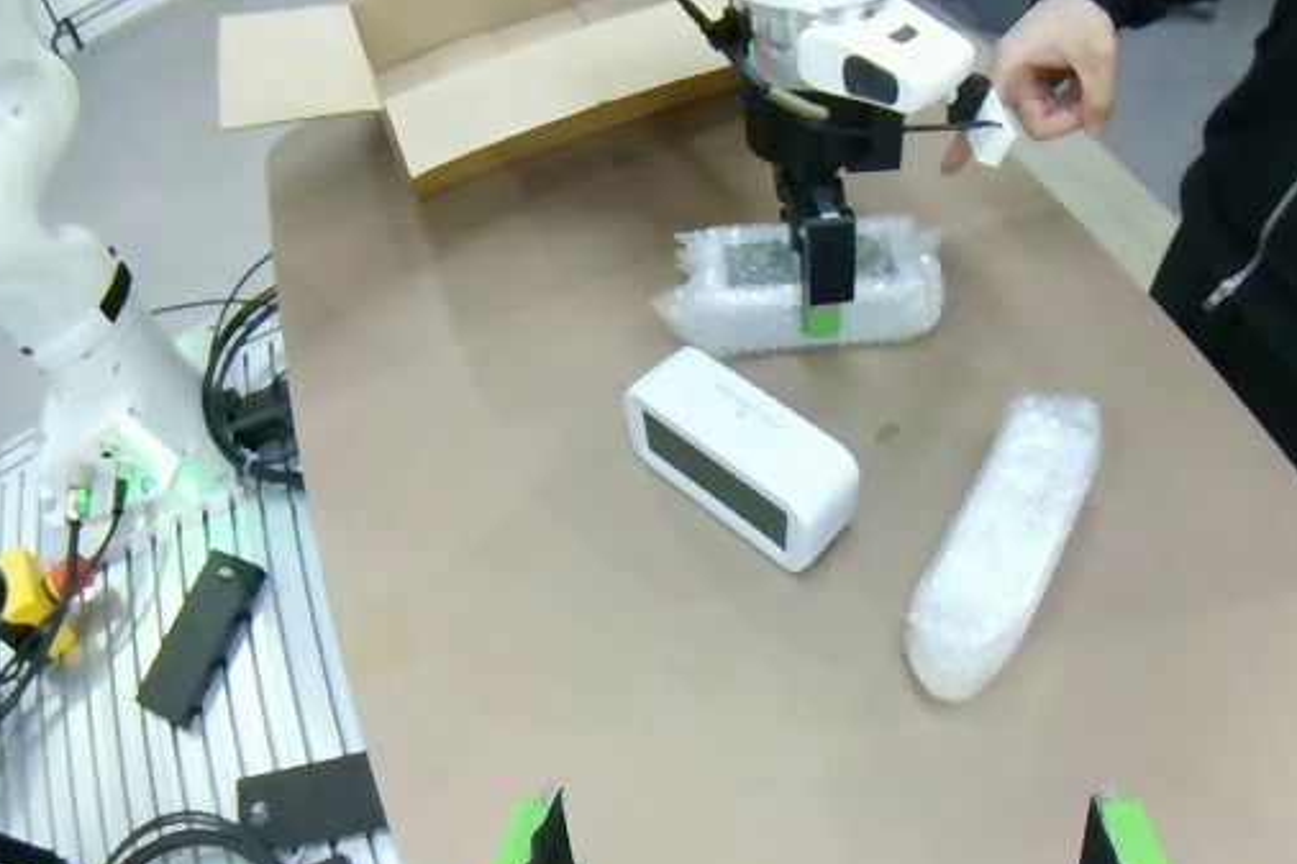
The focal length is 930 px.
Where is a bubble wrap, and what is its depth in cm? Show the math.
Pixel: (985, 583)
Endpoints: (955, 520), (1052, 569)
Span in pixels = sqrt((1052 - 955)**2 + (569 - 520)**2) = 109 px
Physical span ~ 5.3 cm
Depth = focal length * physical span / span in pixels = 930 * 5.3 / 109 = 45.2 cm
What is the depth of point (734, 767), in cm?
47.0
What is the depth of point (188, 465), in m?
0.726
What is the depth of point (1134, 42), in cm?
236.9
